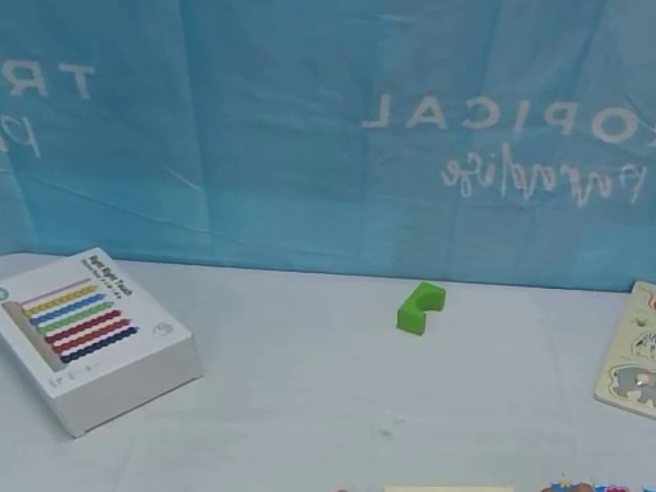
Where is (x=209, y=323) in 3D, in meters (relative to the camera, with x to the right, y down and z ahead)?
(-0.121, 0.090, 0.684)

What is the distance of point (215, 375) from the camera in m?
0.619

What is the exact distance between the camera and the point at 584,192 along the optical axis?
0.664m

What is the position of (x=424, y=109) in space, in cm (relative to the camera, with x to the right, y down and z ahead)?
(9.4, -14.6, 63.4)

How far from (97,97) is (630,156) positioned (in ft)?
1.735

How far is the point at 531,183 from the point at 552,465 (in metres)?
0.331

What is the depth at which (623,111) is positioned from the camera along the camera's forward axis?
0.611 meters

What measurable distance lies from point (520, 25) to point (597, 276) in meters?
0.329

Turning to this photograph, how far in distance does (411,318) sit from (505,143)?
223mm

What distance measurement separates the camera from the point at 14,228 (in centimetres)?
79.6

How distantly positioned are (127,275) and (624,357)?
0.518m

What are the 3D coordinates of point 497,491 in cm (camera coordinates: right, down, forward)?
(14.0, 22.8, 49.8)

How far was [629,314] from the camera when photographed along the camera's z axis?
682 millimetres

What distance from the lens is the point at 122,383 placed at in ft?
1.852

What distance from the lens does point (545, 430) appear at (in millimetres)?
552

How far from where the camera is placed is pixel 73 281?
666 mm

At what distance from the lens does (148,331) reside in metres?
0.598
